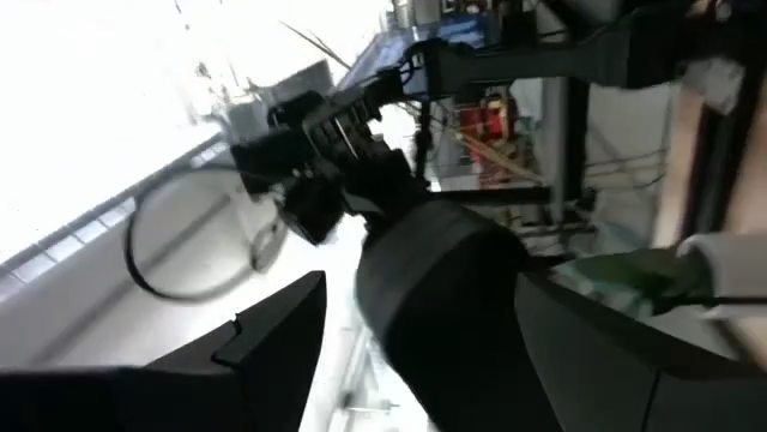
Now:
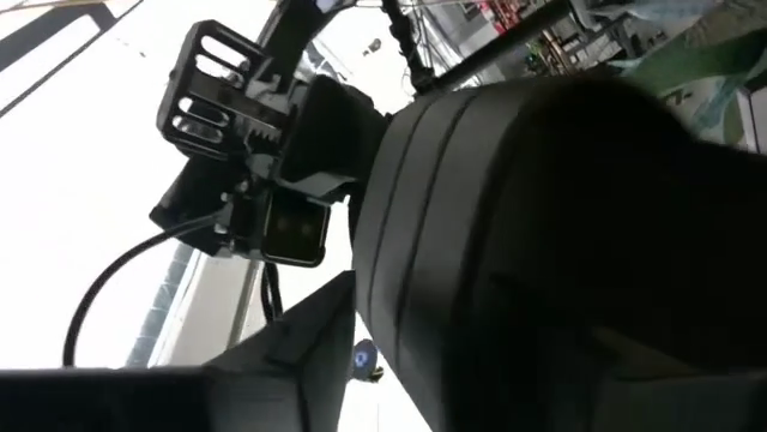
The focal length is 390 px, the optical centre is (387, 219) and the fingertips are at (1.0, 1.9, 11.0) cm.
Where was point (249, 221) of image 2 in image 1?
[299, 195]
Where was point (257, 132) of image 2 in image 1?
[345, 153]
